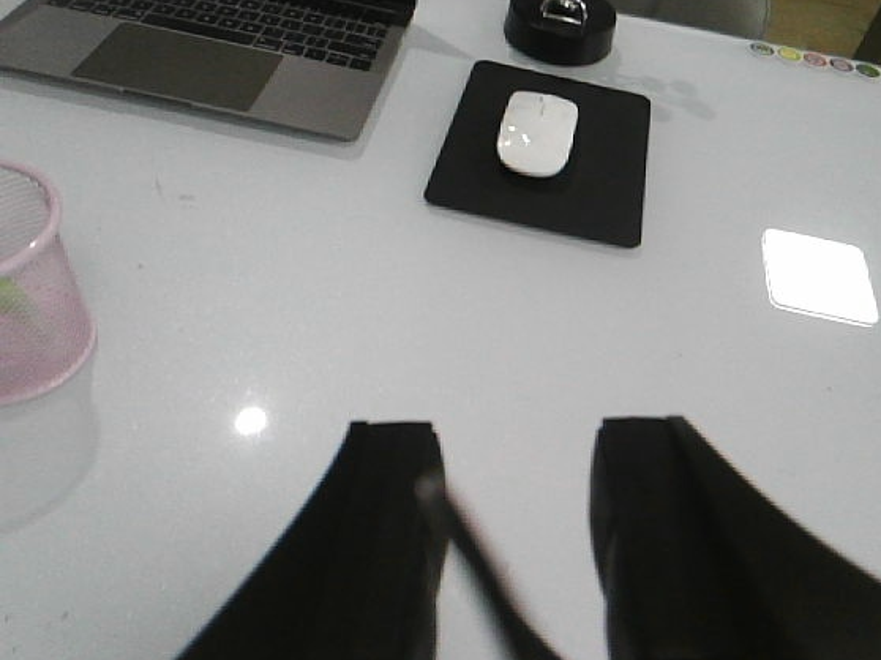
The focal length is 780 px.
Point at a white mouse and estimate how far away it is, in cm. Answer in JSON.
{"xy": [539, 120], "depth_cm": 62.1}
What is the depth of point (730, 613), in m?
0.076
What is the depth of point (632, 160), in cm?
63.8
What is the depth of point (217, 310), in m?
0.474
